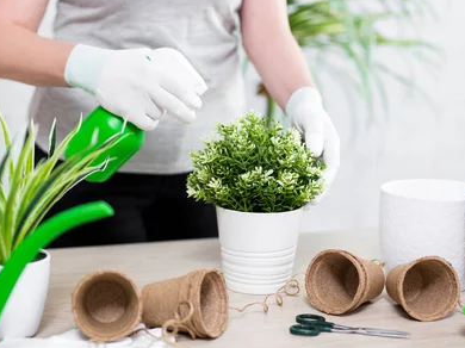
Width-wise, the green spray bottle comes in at 9 cm.
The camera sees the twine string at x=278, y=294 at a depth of 158 cm.
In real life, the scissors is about 14 cm long.
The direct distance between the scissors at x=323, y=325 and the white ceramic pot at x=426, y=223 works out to 22 cm.
